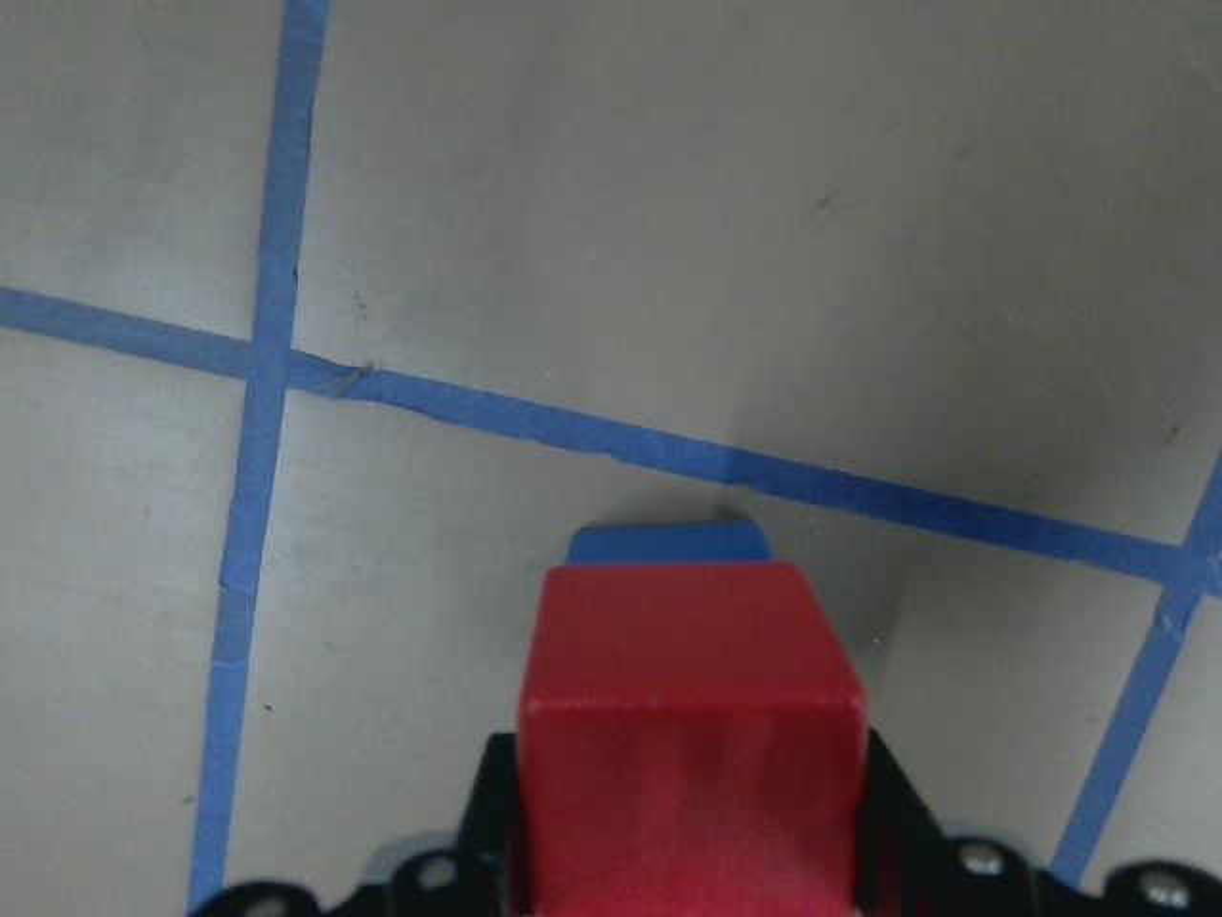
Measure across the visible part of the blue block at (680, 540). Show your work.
Physical size: about 4.7 cm
Opposite edges: (569, 543), (764, 539)
Size in pixels = sqrt((764 - 569)^2 + (543 - 539)^2) = 195 px
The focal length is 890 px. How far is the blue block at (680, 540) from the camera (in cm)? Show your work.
Distance = focal length * physical size / size in pixels = 890 * 4.7 / 195 = 21.5 cm
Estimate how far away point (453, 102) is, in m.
0.202
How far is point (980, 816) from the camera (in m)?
0.242
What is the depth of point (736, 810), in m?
0.134
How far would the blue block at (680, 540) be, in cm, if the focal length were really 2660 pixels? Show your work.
Distance = focal length * physical size / size in pixels = 2660 * 4.7 / 195 = 64.1 cm
